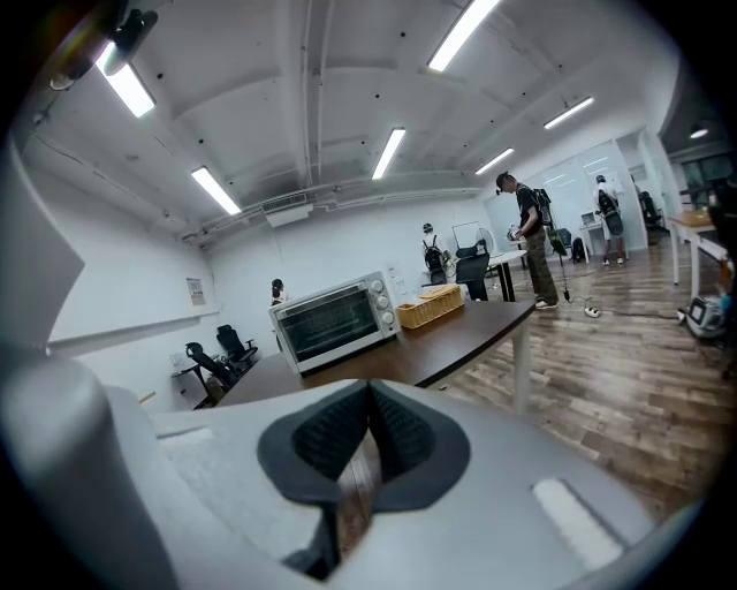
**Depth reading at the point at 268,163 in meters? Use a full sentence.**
The camera sees the point at 268,163 at a depth of 2.31 m.

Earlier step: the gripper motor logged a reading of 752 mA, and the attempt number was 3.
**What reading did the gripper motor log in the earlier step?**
752 mA

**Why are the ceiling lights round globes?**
The lights on the ceiling are mostly long, straight tubes or bars rather than round globes.

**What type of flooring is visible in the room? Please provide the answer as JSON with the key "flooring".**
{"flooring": "wood-look planks"}

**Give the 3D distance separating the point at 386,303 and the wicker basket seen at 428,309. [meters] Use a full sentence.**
Going straight from the point at 386,303 to the wicker basket seen at 428,309 covers 0.21 m.

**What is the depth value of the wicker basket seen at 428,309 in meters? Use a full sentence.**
The camera sees the wicker basket seen at 428,309 at a depth of 0.71 m.

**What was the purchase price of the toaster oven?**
Cannot be determined from the photo.

